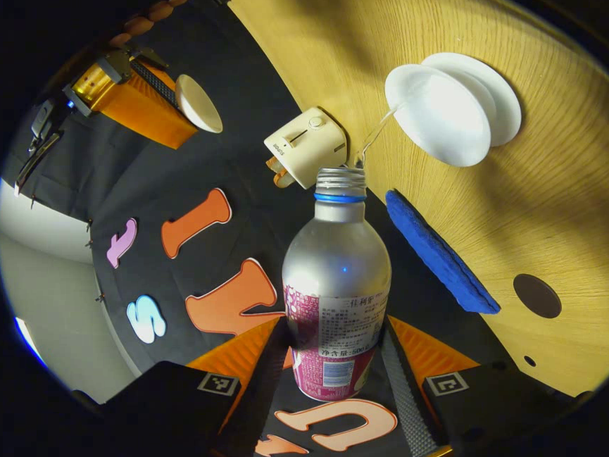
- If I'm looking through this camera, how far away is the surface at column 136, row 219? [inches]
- Around 25.7in
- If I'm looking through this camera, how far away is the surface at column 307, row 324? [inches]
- Around 4.1in
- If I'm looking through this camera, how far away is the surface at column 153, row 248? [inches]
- Around 25.5in
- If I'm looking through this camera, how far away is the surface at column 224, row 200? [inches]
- Around 22.8in
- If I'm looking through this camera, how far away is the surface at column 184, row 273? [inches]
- Around 24.7in
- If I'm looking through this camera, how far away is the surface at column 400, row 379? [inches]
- Around 2.8in
